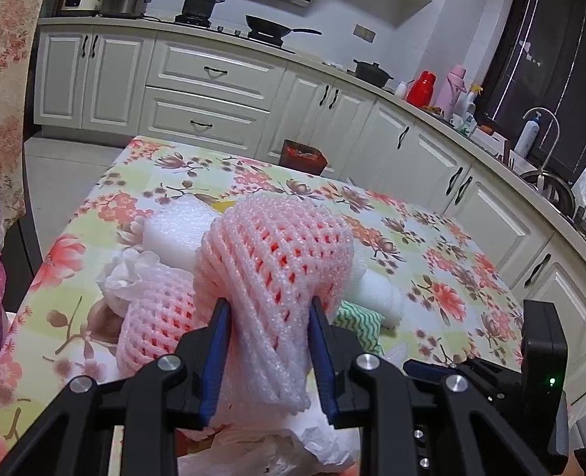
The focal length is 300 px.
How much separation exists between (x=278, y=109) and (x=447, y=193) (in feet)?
3.380

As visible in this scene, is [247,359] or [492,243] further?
[492,243]

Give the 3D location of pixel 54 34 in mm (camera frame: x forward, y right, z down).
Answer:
(953, -1286, -1134)

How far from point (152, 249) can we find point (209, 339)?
0.182 meters

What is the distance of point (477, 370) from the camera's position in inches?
8.56

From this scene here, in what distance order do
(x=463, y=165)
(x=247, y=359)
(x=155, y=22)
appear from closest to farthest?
(x=247, y=359) → (x=463, y=165) → (x=155, y=22)

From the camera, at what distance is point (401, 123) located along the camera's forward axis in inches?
56.21

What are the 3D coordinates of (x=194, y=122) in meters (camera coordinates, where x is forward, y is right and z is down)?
(1.544, -0.547, -0.657)

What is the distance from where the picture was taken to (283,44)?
1.664m

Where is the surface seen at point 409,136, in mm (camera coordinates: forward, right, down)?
(1358, 589, -500)

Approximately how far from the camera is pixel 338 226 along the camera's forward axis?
148 mm

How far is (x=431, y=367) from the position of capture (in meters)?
0.233

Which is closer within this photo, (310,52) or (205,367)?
(205,367)

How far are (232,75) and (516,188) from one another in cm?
143.1

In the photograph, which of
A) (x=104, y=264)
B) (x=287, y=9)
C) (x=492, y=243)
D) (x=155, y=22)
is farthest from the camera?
(x=287, y=9)

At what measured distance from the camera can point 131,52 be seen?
1.194 metres

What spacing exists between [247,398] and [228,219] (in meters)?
0.080

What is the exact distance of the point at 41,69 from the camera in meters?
1.046

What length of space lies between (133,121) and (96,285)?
1.589 m

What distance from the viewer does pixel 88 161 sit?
1331mm

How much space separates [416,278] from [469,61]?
77.43 inches

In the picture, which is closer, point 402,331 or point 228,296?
point 228,296

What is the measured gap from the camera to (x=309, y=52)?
6.111 ft
